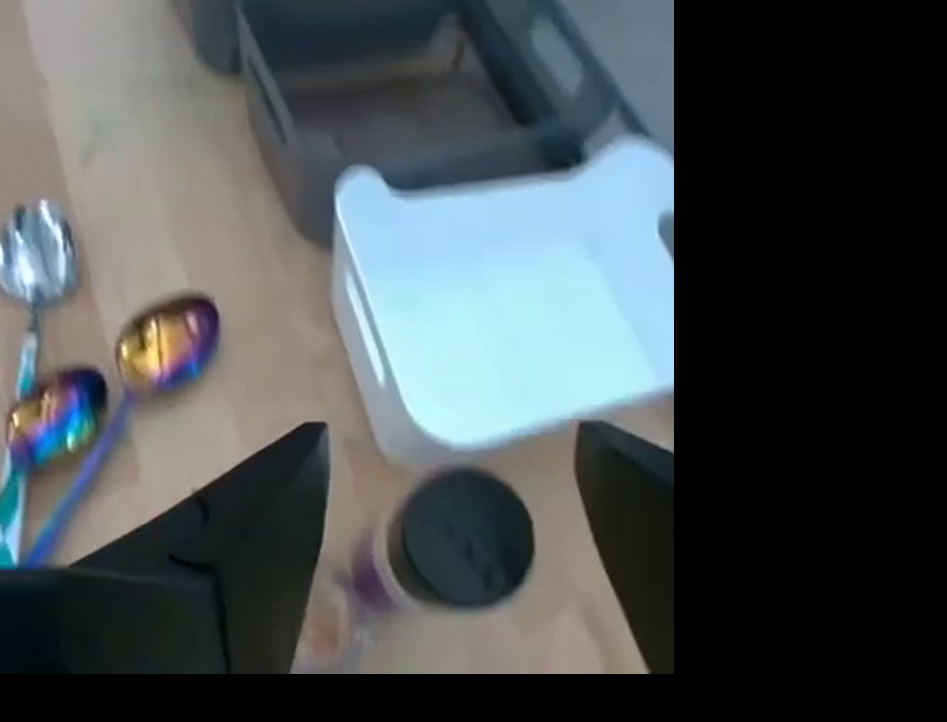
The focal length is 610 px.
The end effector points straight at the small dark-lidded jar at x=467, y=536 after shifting 1.2 centimetres right and 6.7 centimetres down.
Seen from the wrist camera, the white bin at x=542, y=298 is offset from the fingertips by 7.9 centimetres right.
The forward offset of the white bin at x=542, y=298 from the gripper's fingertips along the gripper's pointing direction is 25.4 centimetres.
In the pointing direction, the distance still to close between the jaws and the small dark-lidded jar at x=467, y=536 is 5.7 centimetres.
